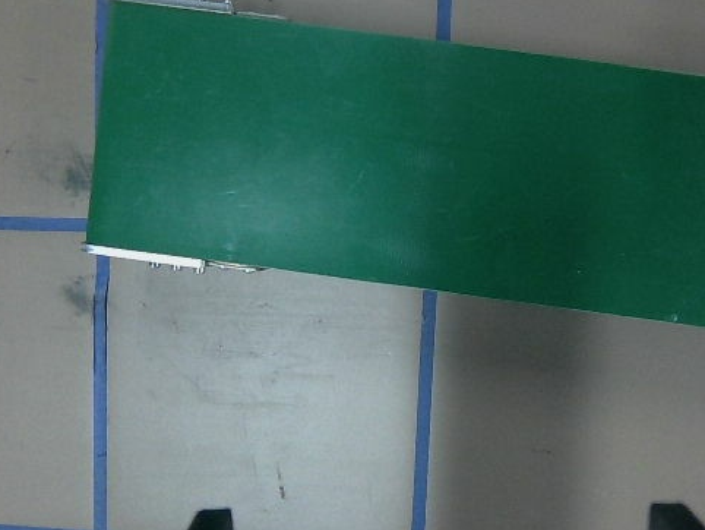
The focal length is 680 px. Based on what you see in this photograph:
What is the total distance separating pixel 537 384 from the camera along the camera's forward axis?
1.591 feet

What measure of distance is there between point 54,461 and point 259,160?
0.955ft

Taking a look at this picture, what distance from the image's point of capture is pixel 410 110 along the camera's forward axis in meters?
0.411

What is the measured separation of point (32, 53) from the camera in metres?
0.501

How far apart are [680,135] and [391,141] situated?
0.571 ft

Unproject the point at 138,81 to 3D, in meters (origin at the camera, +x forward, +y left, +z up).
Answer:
(0.424, 0.131, 0.113)

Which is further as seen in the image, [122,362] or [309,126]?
[122,362]

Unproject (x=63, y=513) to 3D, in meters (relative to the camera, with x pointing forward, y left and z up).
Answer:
(0.525, 0.221, -0.190)

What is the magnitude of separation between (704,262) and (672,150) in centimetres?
7.1

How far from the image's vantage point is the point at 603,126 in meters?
0.402

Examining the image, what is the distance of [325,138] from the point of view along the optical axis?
416 mm

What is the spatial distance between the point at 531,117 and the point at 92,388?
1.213ft

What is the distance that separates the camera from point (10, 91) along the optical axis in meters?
0.505

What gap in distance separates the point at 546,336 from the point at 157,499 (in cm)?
31.6

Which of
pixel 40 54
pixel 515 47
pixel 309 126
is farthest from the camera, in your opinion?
pixel 40 54

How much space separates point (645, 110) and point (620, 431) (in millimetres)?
230

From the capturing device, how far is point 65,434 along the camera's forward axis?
20.49 inches

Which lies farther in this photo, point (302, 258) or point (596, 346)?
point (596, 346)

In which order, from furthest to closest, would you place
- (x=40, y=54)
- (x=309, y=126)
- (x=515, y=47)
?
1. (x=40, y=54)
2. (x=515, y=47)
3. (x=309, y=126)

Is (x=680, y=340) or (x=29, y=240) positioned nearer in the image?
(x=680, y=340)

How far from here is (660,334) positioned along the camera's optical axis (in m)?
0.474

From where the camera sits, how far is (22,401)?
1.711ft

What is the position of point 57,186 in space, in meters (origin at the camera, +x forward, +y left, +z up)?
(0.507, 0.215, 0.057)
